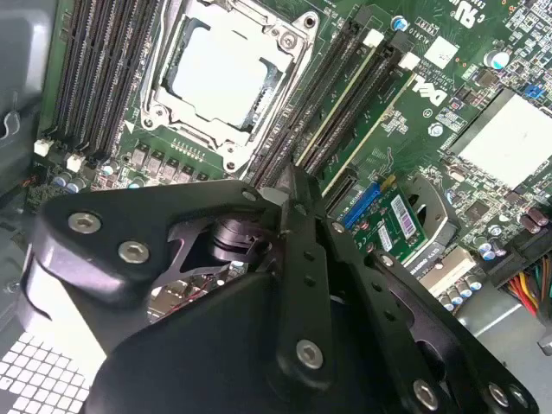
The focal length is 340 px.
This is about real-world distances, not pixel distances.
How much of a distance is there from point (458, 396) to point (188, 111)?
0.588ft

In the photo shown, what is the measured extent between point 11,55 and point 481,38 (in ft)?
0.784

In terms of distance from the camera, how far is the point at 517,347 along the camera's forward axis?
0.218 m

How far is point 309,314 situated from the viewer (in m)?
0.073

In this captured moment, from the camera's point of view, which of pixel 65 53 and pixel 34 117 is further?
pixel 34 117

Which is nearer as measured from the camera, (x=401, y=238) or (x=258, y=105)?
(x=401, y=238)

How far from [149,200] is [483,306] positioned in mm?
259

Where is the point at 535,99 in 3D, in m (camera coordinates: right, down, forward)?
(0.141, -0.058, 0.184)

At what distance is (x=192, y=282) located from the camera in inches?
10.33

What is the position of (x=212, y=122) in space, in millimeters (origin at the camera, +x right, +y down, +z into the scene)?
(-37, -49, 199)

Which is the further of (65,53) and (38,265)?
(65,53)

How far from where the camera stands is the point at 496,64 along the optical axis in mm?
170

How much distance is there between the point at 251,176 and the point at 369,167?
0.075m

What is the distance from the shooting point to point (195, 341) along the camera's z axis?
0.063m

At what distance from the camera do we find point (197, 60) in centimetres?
18.0

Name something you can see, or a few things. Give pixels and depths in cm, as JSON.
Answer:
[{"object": "processor socket", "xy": [223, 73], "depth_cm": 18.3}]

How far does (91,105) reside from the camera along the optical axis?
20.4 centimetres

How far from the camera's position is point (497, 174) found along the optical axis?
0.657ft
